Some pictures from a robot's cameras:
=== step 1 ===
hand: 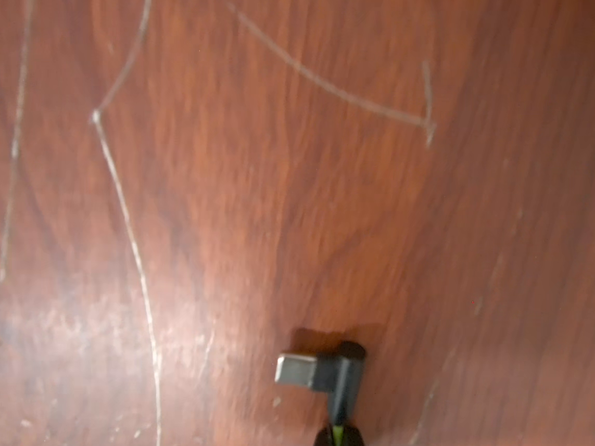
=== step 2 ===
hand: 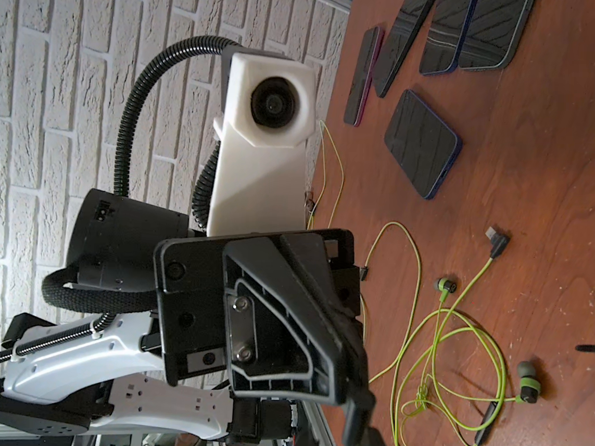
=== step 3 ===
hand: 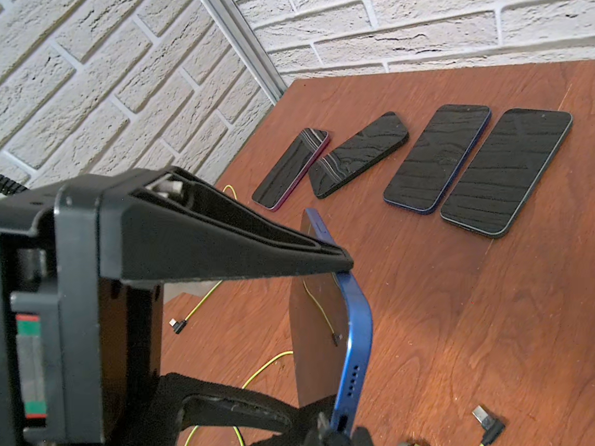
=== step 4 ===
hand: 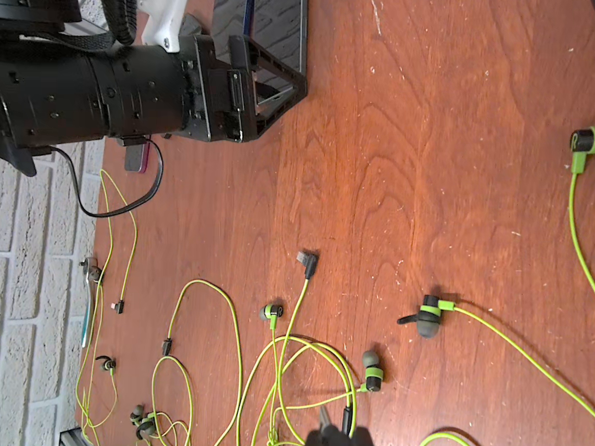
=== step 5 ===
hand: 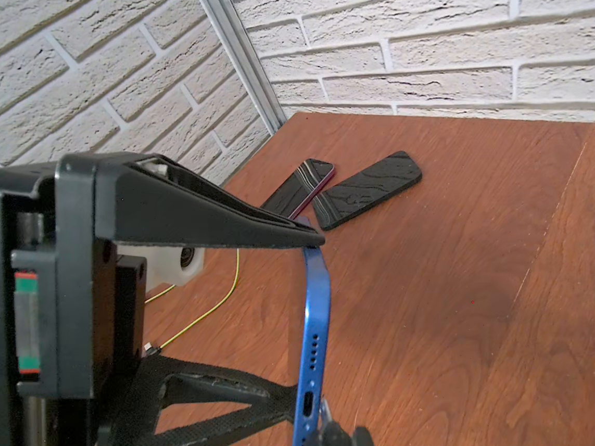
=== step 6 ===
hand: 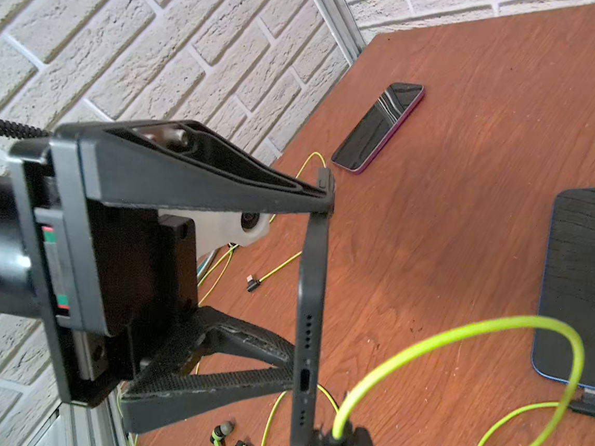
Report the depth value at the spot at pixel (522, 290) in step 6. Its depth is about 24.6 cm.
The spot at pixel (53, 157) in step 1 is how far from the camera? 7.9 cm, roughly.
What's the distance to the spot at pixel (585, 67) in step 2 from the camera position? That's 22.3 cm.
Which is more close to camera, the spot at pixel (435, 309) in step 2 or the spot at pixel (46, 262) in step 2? The spot at pixel (435, 309) in step 2 is in front.
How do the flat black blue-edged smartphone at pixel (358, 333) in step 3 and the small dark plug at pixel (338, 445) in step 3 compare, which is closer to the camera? The small dark plug is nearer the lens.
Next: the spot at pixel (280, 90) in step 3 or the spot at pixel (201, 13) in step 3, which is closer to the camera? The nearer one is the spot at pixel (201, 13) in step 3.
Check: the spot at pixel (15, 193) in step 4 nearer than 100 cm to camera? yes
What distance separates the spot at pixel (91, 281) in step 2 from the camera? The camera is 22.9 cm from the spot at pixel (91, 281) in step 2.
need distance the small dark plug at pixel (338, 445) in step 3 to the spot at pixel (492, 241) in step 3 28.4 cm
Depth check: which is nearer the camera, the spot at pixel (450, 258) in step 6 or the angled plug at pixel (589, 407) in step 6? The angled plug at pixel (589, 407) in step 6 is closer.
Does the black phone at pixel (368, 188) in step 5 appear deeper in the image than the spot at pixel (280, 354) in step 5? yes
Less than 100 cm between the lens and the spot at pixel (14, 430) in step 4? yes
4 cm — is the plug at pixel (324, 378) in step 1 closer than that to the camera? no
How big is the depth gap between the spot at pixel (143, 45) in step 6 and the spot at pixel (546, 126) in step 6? 23.7 cm more distance.
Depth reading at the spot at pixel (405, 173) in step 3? Maybe 40.8 cm.
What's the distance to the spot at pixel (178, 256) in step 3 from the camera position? 10.0 cm from the camera.
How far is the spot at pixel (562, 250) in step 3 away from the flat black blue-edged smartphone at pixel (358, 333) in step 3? Around 25.2 cm.
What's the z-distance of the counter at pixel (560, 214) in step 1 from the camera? Depth: 7.1 cm.
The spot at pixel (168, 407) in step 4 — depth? About 43.0 cm from the camera.
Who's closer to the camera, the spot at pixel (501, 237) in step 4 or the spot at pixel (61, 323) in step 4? The spot at pixel (501, 237) in step 4 is nearer the lens.
